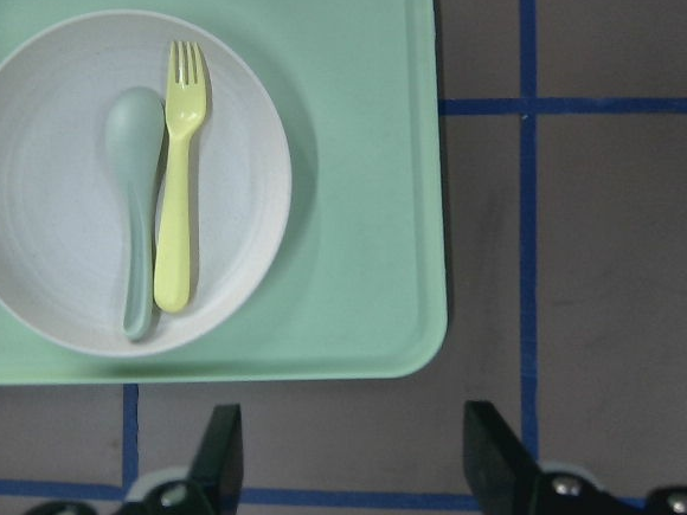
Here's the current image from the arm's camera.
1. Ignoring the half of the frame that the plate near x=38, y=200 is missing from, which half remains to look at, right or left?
Left
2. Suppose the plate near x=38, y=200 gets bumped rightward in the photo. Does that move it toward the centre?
Yes
